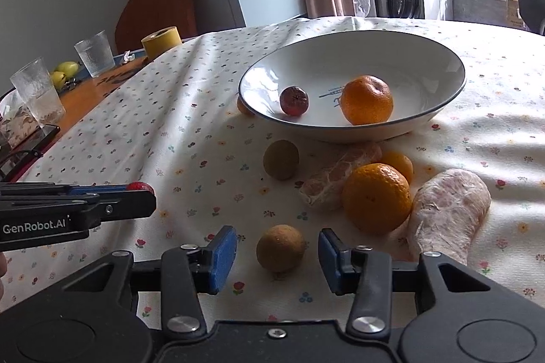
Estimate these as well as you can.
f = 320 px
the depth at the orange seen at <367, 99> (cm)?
22 cm
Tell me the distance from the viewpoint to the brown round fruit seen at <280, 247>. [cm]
16 cm
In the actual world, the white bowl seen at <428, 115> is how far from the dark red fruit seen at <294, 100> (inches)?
5 in
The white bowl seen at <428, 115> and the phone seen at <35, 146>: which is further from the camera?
The phone
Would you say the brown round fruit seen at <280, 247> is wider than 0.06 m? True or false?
False
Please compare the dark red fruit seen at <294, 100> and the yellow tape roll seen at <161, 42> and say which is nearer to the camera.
The dark red fruit
